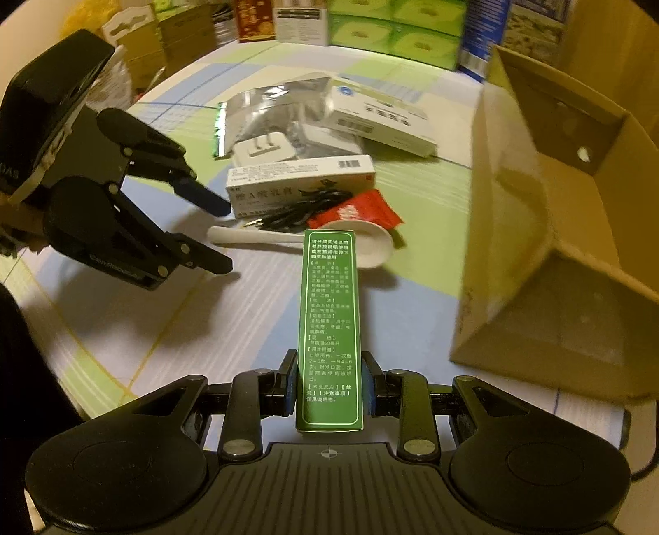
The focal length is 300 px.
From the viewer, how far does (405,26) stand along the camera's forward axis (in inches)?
16.03

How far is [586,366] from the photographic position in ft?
0.441

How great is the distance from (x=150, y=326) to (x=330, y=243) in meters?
0.158

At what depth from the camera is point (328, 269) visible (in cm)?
15.1

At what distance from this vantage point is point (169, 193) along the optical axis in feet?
0.939

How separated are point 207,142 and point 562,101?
44.8 cm

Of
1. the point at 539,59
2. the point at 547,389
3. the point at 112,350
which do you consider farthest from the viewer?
the point at 539,59

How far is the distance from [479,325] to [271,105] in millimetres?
297

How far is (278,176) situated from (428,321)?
161 millimetres

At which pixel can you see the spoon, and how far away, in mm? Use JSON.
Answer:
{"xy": [375, 245], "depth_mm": 211}

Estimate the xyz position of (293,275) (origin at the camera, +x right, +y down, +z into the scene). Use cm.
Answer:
(-2.6, -0.7, 23.2)

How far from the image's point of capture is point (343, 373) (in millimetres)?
125

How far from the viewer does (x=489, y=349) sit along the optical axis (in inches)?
6.38

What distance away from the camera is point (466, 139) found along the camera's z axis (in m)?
0.328

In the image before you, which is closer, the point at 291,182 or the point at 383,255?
the point at 383,255

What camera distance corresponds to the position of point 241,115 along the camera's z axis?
0.303 metres

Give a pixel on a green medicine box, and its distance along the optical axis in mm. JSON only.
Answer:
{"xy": [329, 324], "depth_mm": 137}

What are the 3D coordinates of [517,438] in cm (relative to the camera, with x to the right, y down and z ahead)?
(4.3, 3.5, 5.4)

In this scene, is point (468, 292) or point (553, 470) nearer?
point (553, 470)
